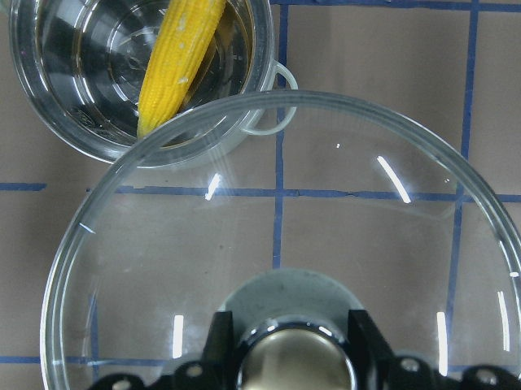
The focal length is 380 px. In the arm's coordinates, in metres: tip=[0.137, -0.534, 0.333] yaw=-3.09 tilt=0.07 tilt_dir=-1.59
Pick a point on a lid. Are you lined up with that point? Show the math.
Lid: at (355, 197)
Where the gripper would land: (290, 331)
Error right in the picture ≈ 0.109 m
Error up in the picture ≈ 0.039 m
Picture right, in the arm's axes = (cos(yaw), sin(yaw)) = (cos(-3.09), sin(-3.09)) = (-0.999, -0.052)
Picture up, in the arm's axes = (-sin(yaw), cos(yaw)) = (0.052, -0.999)
Move = error right × picture right + error up × picture up = 0.109 × (-0.999, -0.052) + 0.039 × (0.052, -0.999) = (-0.107, -0.045) m
Target = tip + move = (0.137, -0.534) + (-0.107, -0.045) = (0.030, -0.579) m
Length of the move = √((-0.107)² + (-0.045)²) = 0.116 m
Lined up (within 0.02 m)? 0.116 ≥ 0.02, so no
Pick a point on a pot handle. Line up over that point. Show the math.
Pot handle: at (281, 69)
Where the gripper would land: (290, 331)
Error right in the picture ≈ 0.010 m, after correcting for the viewing angle (in raw pixels, the point is left of the landing spot)
Error up in the picture ≈ 0.169 m
Picture right, in the arm's axes = (cos(yaw), sin(yaw)) = (cos(-3.09), sin(-3.09)) = (-0.999, -0.052)
Picture up, in the arm's axes = (-sin(yaw), cos(yaw)) = (0.052, -0.999)
Move = error right × picture right + error up × picture up = 0.010 × (-0.999, -0.052) + 0.169 × (0.052, -0.999) = (-0.001, -0.169) m
Target = tip + move = (0.137, -0.534) + (-0.001, -0.169) = (0.136, -0.703) m
Length of the move = √((-0.001)² + (-0.169)²) = 0.169 m
Lined up already (within 0.02 m)? 0.169 ≥ 0.02, so no
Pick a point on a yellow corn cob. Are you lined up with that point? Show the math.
Yellow corn cob: at (190, 20)
Where the gripper would land: (290, 331)
Error right in the picture ≈ -0.077 m
Error up in the picture ≈ 0.222 m
Picture right, in the arm's axes = (cos(yaw), sin(yaw)) = (cos(-3.09), sin(-3.09)) = (-0.999, -0.052)
Picture up, in the arm's axes = (-sin(yaw), cos(yaw)) = (0.052, -0.999)
Move = error right × picture right + error up × picture up = -0.077 × (-0.999, -0.052) + 0.222 × (0.052, -0.999) = (0.088, -0.218) m
Target = tip + move = (0.137, -0.534) + (0.088, -0.218) = (0.225, -0.752) m
Length of the move = √(0.088² + (-0.218)²) = 0.235 m
Lined up (within 0.02 m)? 0.235 ≥ 0.02, so no
